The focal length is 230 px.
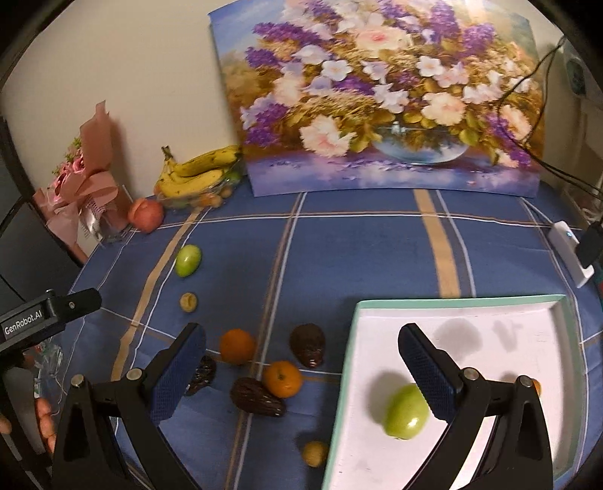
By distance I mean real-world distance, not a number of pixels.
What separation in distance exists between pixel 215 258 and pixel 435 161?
38.0cm

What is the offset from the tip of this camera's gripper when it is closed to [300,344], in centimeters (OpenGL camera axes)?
(-0.2, -4.3, -7.4)

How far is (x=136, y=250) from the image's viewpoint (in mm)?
412

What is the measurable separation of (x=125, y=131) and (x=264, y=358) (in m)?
0.638

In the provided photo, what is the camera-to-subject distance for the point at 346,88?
26.9 centimetres

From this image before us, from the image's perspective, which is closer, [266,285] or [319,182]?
[266,285]

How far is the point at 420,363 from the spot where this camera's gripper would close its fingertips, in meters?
0.070

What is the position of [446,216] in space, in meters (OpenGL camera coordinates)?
(0.215, 0.062, -0.287)

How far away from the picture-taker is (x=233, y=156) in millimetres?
380

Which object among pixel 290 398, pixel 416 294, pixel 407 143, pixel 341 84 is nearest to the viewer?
pixel 290 398

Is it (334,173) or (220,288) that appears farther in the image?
(334,173)

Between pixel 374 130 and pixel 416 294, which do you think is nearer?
pixel 416 294

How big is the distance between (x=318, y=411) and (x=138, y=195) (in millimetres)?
728

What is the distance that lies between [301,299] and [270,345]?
0.063 metres

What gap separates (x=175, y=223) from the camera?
0.434 metres

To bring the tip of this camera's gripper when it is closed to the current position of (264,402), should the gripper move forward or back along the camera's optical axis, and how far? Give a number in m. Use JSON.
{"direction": "forward", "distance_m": 0.045}

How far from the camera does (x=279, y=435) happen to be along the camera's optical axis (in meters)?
0.168

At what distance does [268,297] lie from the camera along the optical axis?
26.9 cm

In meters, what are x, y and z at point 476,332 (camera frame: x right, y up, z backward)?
(0.185, -0.077, -0.181)

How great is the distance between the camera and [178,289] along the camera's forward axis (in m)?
0.309

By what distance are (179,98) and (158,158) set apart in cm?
17.3

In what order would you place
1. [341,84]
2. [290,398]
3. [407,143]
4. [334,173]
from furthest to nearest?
[334,173] > [407,143] > [341,84] > [290,398]

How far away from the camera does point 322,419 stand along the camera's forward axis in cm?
17.2

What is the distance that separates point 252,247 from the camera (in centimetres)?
33.0

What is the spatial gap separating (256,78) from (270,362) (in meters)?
0.398

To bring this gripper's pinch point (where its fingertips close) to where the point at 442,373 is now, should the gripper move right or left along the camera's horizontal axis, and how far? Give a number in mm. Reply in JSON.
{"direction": "right", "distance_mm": 49}

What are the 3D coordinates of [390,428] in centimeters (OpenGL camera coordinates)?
(7.0, -13.3, -13.4)
